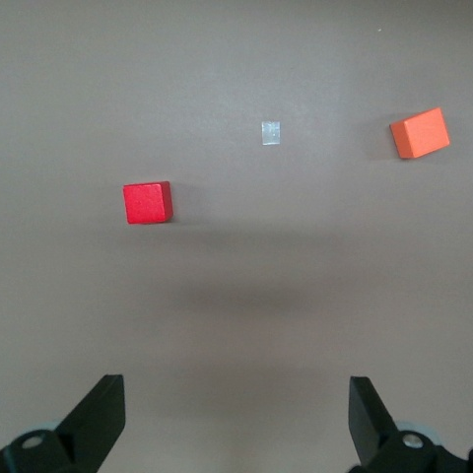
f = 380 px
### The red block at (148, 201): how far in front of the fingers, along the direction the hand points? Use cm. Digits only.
32.8

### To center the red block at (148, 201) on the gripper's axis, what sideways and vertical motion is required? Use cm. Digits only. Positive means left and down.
(13.5, -8.4)

